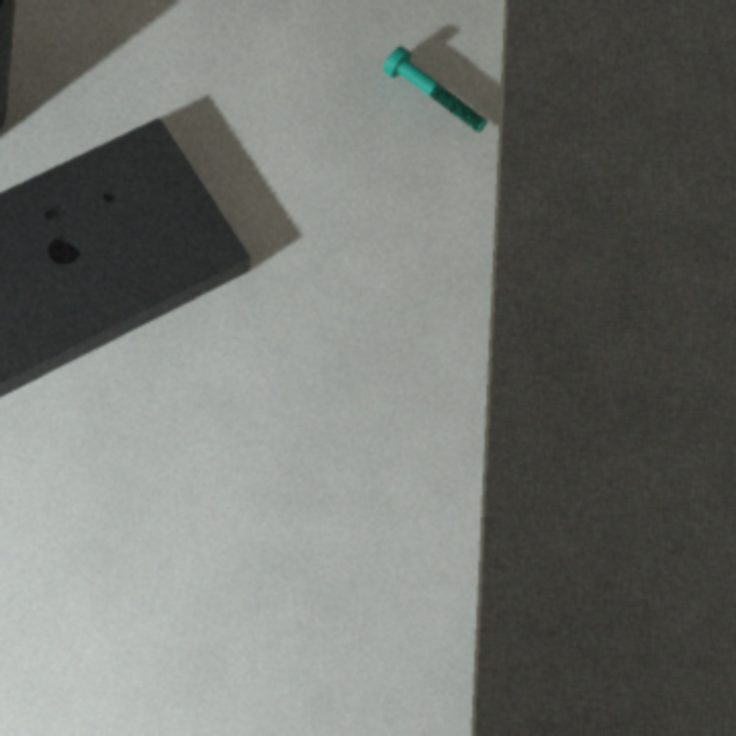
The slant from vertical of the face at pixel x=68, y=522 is 90°.
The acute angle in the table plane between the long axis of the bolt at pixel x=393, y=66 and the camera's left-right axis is 40°.
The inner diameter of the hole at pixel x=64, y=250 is 1.4cm.
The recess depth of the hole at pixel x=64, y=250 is 1.2cm.
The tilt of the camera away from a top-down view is 24°.
